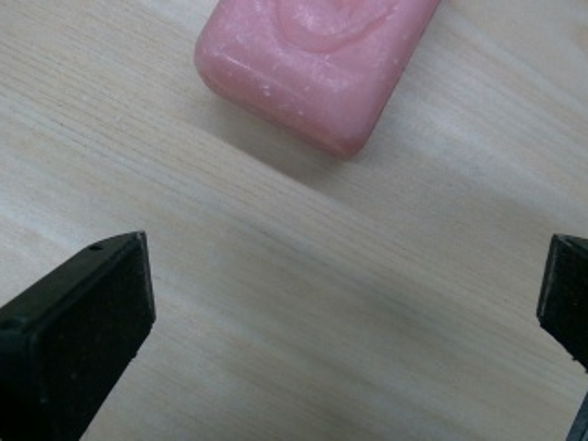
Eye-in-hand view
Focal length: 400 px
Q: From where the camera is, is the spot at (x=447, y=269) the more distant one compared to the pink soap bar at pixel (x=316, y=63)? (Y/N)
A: Y.
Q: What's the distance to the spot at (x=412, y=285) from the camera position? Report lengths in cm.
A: Depth: 13.1 centimeters.
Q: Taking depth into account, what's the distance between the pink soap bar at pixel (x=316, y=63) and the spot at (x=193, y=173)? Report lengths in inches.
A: Around 2.1 inches, point to point.
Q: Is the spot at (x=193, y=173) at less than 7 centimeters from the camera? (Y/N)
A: N.
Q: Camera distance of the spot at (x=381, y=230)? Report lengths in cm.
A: 13.1 centimeters or so.
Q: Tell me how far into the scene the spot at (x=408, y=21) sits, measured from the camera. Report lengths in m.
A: It's about 0.105 meters away.
